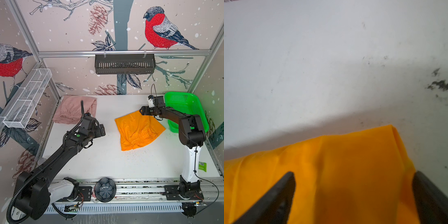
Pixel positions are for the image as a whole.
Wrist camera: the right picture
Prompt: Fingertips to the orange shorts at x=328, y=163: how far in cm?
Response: 2.5 cm

